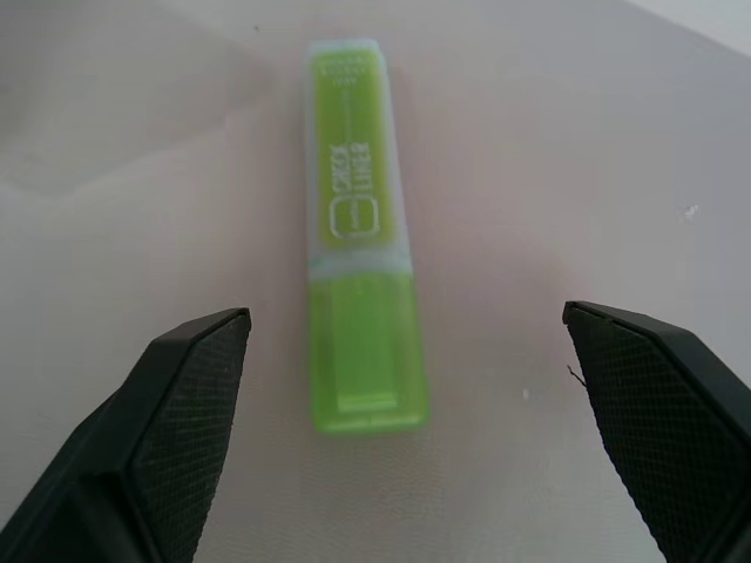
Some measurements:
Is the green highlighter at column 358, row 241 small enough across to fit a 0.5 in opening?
No.
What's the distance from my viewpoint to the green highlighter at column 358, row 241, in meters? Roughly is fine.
I'd say 0.12 m.
